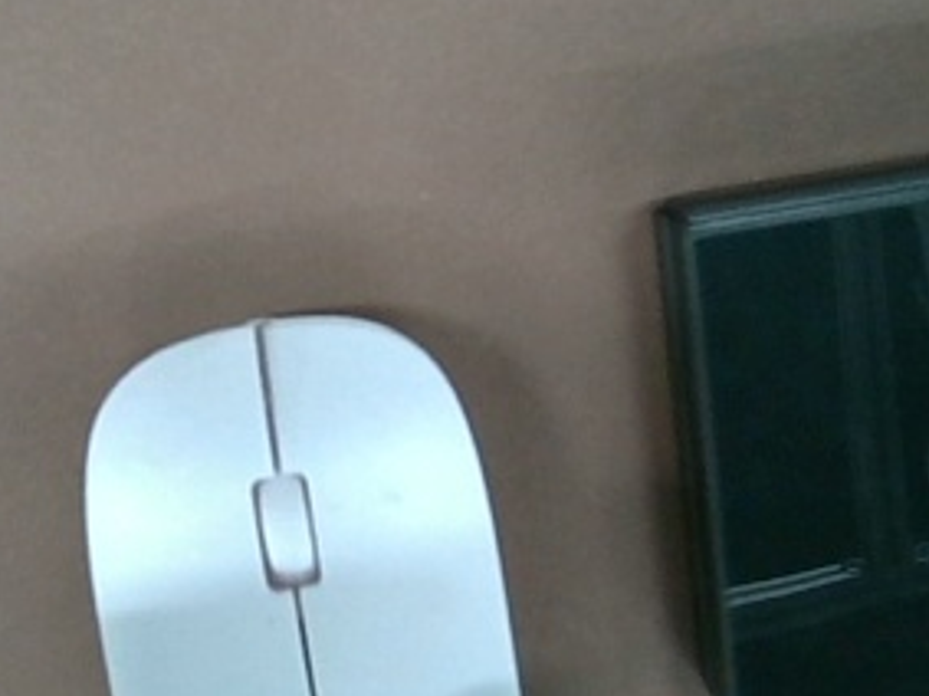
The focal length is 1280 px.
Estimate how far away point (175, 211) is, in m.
0.185
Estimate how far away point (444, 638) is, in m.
0.173
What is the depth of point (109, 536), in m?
0.174
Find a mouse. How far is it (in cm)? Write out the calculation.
Pixel: (293, 563)
Endpoints: (113, 694), (511, 628)
Size in the image = sqrt((511 - 113)^2 + (694 - 628)^2) = 403 px
Actual size ≈ 5.6 cm
Depth = focal length * actual size / size in the image = 1280 * 5.6 / 403 = 17.8 cm
